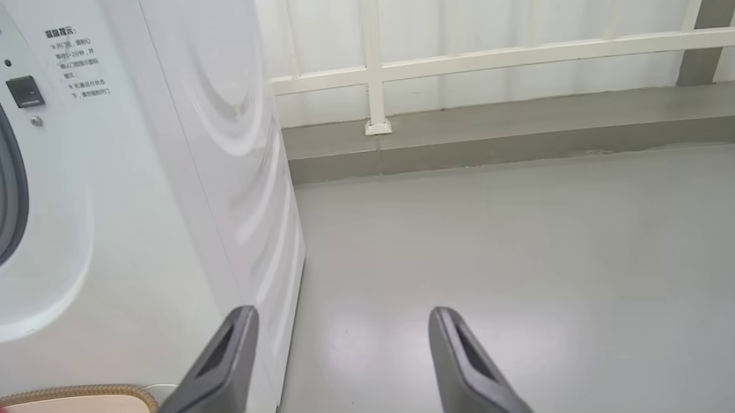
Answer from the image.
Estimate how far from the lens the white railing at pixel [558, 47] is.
Approximately 43.7 in.
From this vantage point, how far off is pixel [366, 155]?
Approximately 43.9 in.
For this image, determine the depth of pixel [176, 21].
Approximately 14.2 in.
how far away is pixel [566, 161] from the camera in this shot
Approximately 43.6 in.
